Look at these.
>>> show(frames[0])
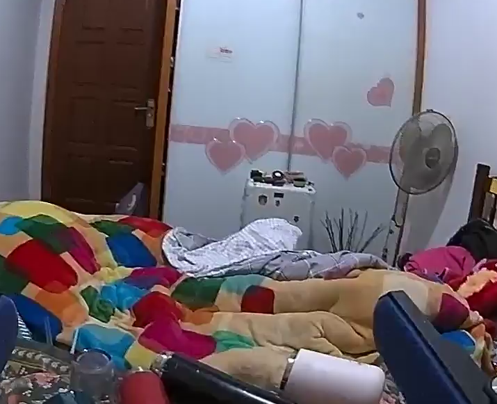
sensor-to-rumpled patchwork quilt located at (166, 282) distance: 1.07 m
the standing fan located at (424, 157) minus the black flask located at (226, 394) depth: 1.45 m
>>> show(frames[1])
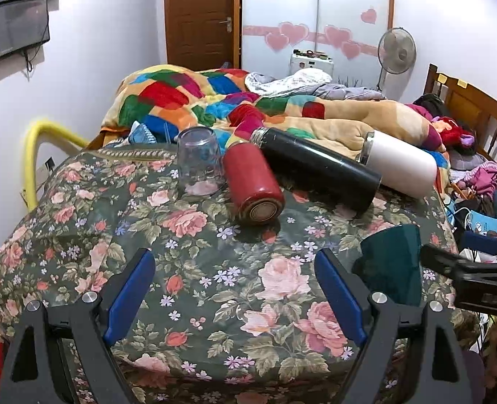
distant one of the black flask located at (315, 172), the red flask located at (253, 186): the black flask
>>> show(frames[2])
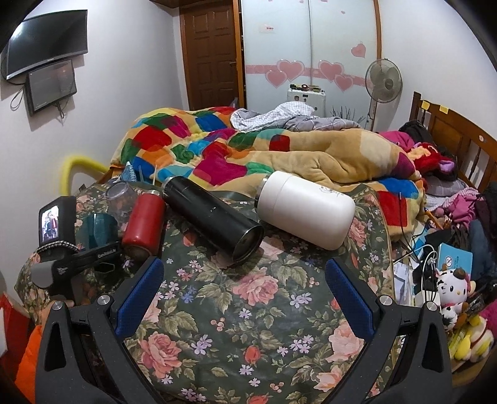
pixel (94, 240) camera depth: 0.23 m
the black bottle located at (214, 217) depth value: 0.25 m
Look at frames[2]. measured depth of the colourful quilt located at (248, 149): 0.72 m
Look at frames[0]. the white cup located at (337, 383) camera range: 0.53 m
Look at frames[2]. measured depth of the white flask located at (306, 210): 0.24 m
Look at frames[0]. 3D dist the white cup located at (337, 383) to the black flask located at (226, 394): 0.15 m
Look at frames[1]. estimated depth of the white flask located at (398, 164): 0.29 m
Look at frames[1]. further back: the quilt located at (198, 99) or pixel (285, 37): pixel (285, 37)
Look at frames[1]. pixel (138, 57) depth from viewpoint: 1.70 m
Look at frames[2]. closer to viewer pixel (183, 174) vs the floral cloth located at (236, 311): the floral cloth located at (236, 311)
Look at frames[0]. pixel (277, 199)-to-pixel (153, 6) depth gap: 0.59 m
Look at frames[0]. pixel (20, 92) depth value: 2.49 m
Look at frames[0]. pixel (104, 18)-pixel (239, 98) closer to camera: pixel (239, 98)
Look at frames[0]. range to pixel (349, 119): 2.42 m
